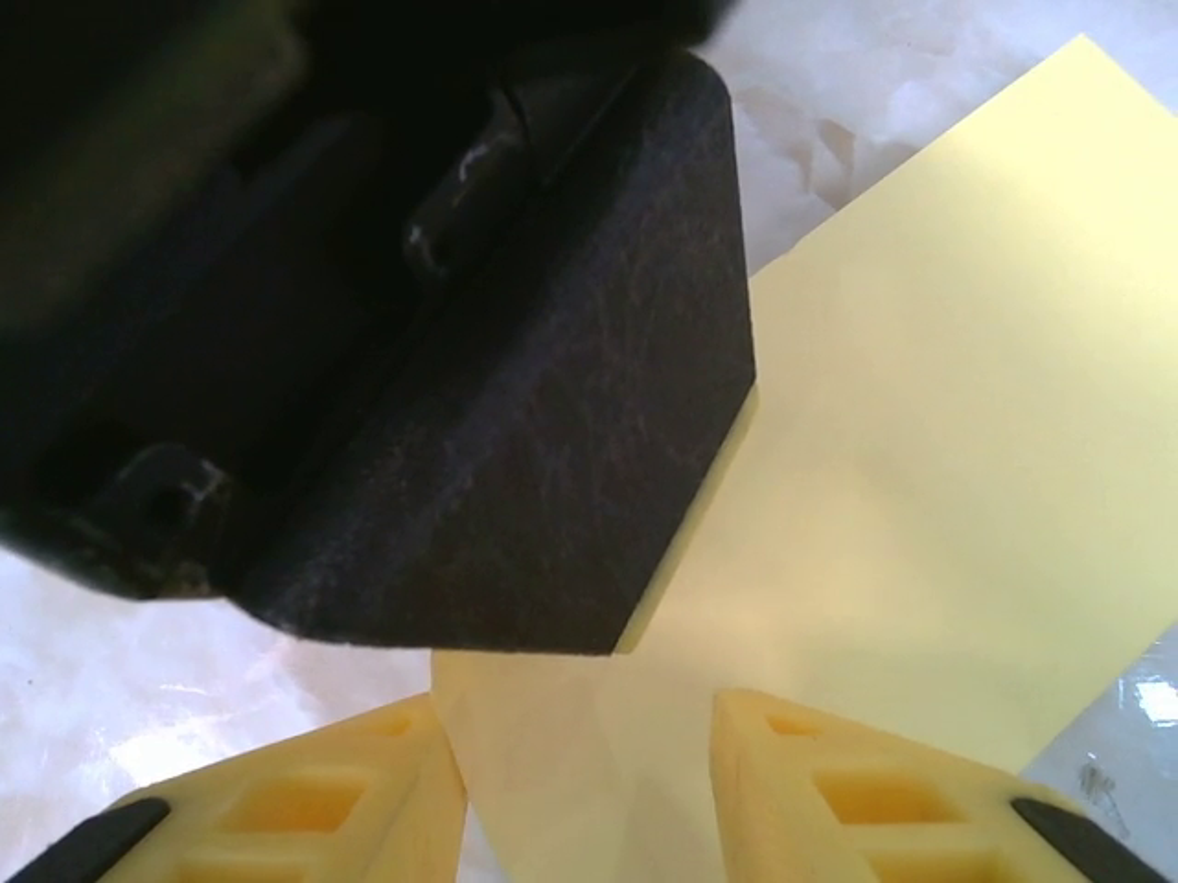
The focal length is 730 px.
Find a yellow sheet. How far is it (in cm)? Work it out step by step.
Pixel: (930, 547)
Endpoints: (754, 408), (1066, 724)
Span in the image = √((1066 - 754)² + (724 - 408)²) = 444 px
Physical span ≈ 8.3 cm
Distance = focal length · physical span / span in the image = 730 · 8.3 / 444 = 13.6 cm
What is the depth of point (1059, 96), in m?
0.173
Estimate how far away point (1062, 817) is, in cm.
6.0
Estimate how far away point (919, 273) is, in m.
0.159
